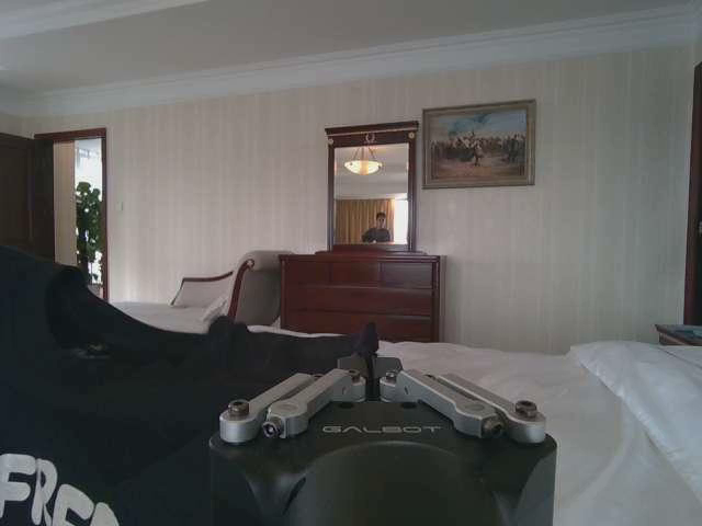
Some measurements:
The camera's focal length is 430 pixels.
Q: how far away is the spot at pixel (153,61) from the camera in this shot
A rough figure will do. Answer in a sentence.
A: Its depth is about 3.6 meters.
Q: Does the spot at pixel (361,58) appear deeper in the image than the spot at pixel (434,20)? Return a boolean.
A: True
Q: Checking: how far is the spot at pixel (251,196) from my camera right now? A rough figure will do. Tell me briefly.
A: Maybe 3.7 meters.
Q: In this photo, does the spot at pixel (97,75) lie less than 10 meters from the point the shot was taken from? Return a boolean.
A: True
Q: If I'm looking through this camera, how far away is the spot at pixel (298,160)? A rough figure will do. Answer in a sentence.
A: Its depth is about 3.6 meters.
